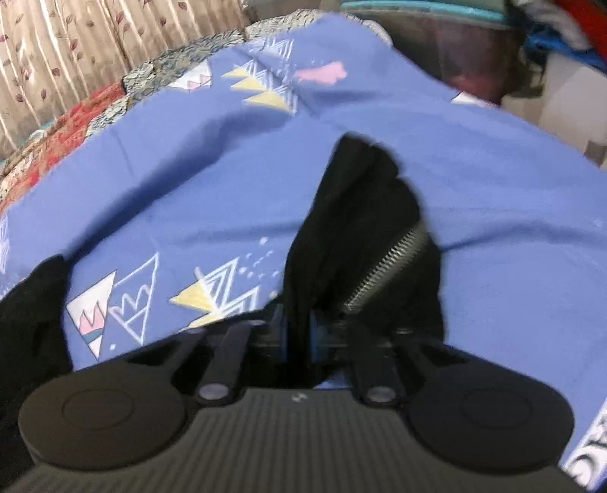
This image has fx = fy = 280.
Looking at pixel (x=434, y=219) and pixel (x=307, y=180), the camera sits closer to pixel (x=434, y=219).
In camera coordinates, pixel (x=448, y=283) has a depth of 5 inches.
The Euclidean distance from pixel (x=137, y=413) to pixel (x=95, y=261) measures 11 inches.
